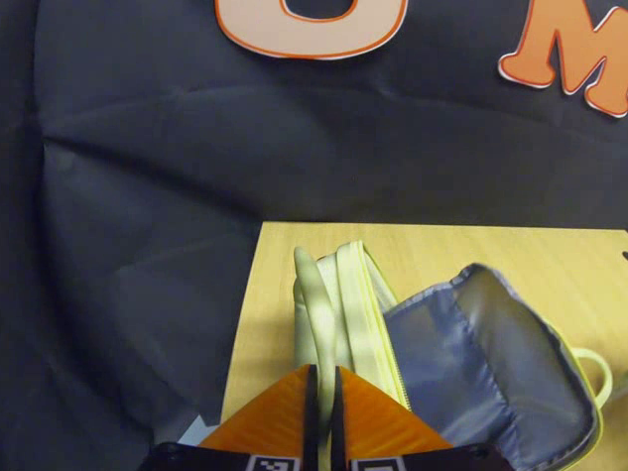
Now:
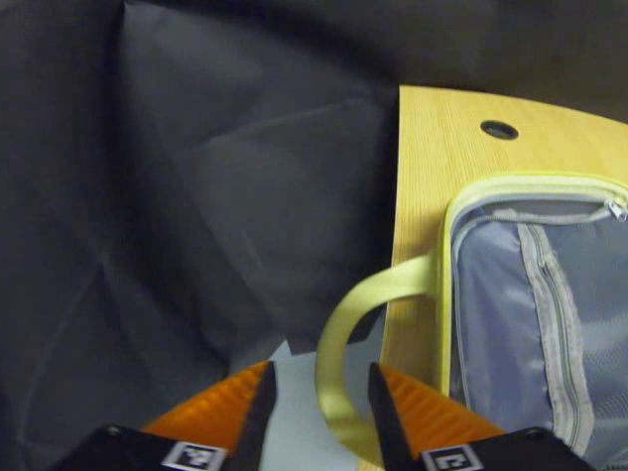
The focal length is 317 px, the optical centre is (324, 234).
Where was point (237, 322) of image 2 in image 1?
[154, 401]
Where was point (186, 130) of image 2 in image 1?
[99, 260]
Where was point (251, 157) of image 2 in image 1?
[150, 281]
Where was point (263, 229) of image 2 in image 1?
[165, 333]
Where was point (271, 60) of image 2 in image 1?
[158, 207]
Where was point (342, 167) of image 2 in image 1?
[221, 285]
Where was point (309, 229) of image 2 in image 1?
[201, 332]
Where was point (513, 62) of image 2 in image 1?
[352, 194]
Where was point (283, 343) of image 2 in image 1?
[200, 421]
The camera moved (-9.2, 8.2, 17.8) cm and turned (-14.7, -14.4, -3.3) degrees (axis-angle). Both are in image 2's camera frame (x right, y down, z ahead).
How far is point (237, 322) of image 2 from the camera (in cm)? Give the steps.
Same point in image 1: (154, 401)
Lens distortion: too large to triangulate
Depth ≈ 77.5 cm
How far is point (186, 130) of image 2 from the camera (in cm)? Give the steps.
Same point in image 1: (99, 260)
Lens distortion: too large to triangulate
Depth ≈ 46.6 cm
